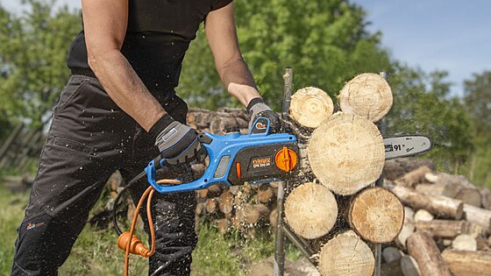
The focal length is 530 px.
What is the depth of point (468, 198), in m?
5.242
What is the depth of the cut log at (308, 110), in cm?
322.5
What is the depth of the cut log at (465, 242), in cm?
458.2
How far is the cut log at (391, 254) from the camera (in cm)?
434.8
